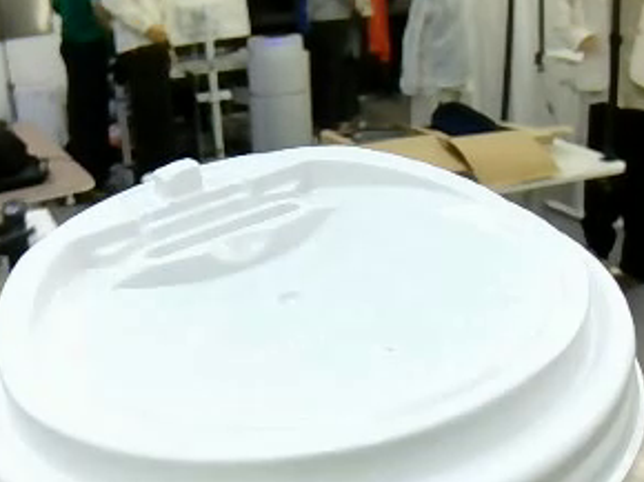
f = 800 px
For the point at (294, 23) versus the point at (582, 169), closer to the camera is the point at (582, 169).
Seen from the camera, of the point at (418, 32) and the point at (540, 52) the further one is the point at (540, 52).
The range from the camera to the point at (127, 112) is 4.5 m.
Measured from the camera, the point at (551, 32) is 4.7 m away.
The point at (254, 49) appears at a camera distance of 4.7 m.
